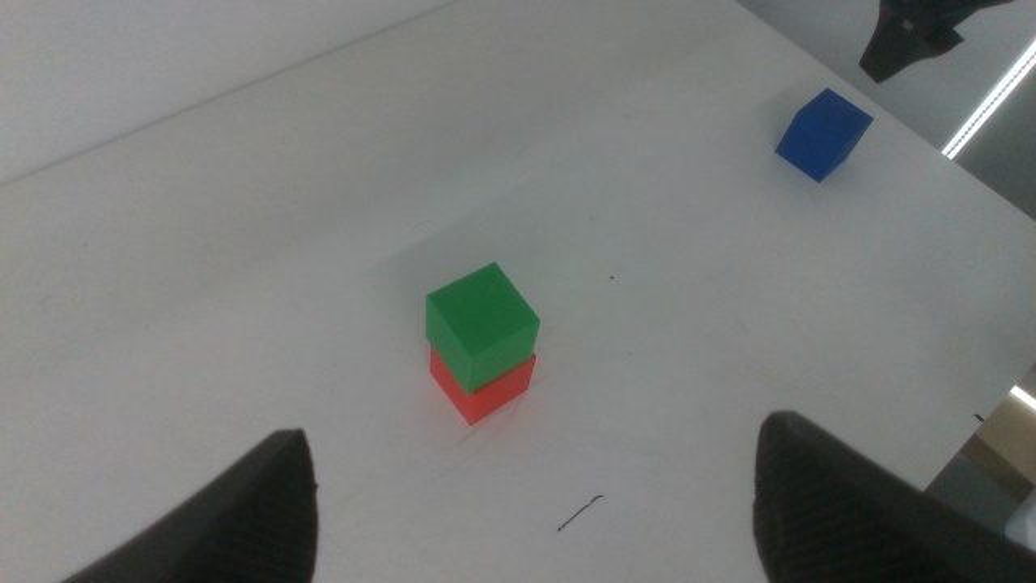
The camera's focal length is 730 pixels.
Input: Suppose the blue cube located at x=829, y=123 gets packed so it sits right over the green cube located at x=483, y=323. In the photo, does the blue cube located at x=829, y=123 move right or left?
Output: Left.
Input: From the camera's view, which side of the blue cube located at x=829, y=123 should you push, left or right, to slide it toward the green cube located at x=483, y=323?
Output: Right.
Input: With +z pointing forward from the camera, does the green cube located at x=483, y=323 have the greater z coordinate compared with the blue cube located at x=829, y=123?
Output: No.
